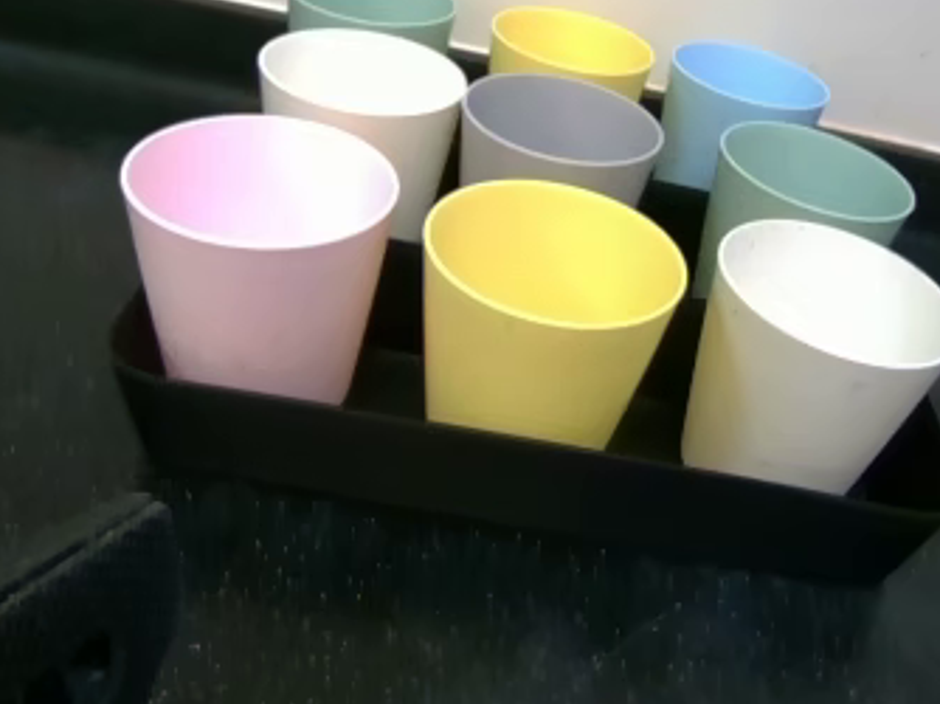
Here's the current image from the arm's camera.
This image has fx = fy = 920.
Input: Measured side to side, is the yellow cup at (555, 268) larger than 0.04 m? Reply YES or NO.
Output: YES
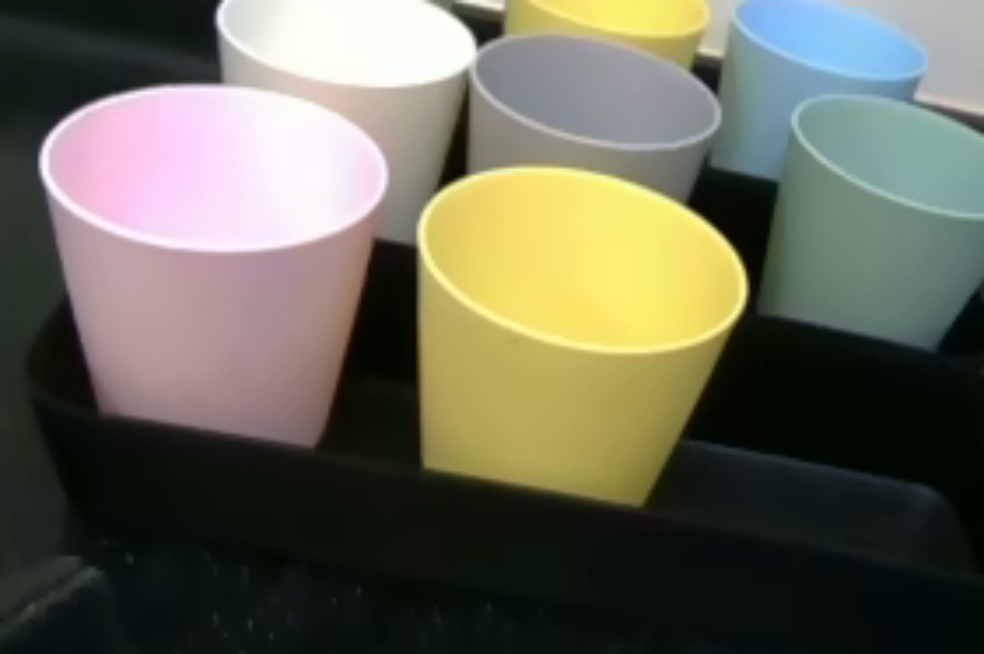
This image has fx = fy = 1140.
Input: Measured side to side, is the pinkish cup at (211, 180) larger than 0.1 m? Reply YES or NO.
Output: NO
